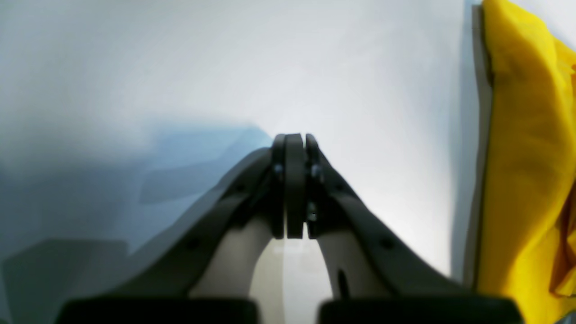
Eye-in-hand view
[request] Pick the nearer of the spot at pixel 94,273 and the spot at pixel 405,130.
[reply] That's the spot at pixel 94,273.
